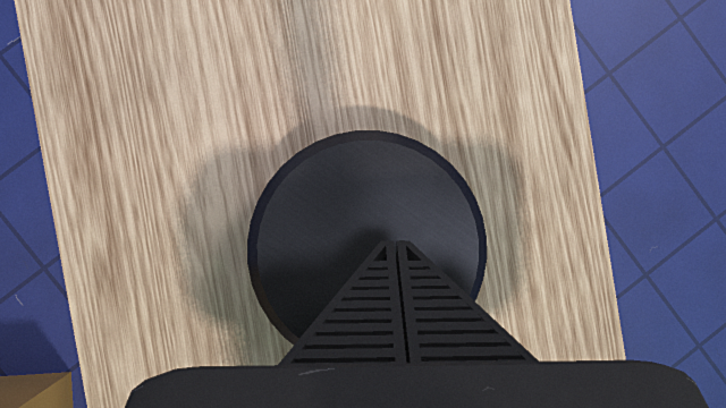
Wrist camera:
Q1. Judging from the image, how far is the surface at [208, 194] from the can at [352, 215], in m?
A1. My estimate is 0.067 m.

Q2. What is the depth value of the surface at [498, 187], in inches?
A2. Looks like 9.3 in.

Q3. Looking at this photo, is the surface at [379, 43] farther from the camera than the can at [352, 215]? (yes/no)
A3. Yes.

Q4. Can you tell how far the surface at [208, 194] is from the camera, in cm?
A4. 22.9 cm or so.

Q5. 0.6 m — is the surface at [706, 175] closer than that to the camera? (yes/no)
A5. Yes.

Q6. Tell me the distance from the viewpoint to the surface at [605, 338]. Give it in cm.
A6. Somewhere near 23.9 cm.

